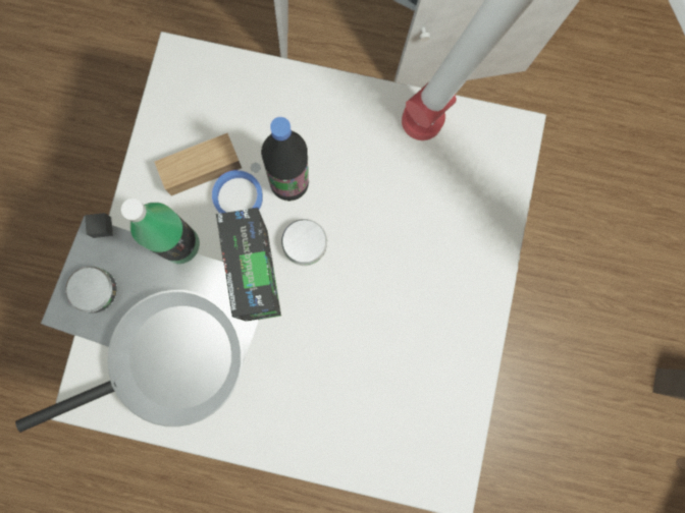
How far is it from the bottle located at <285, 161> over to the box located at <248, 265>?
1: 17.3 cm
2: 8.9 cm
1: 17.3 cm
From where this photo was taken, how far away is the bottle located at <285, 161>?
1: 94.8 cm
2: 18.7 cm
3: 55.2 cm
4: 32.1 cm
1: 94.8 cm
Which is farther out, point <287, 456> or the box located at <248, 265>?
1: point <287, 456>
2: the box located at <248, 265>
1: point <287, 456>
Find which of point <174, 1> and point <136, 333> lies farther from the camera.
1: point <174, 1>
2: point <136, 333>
1: point <174, 1>
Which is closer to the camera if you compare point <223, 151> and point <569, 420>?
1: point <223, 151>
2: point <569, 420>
1: point <223, 151>
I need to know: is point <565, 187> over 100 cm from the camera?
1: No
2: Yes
2: Yes
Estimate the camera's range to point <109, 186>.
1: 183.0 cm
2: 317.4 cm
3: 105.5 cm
1: 183.0 cm
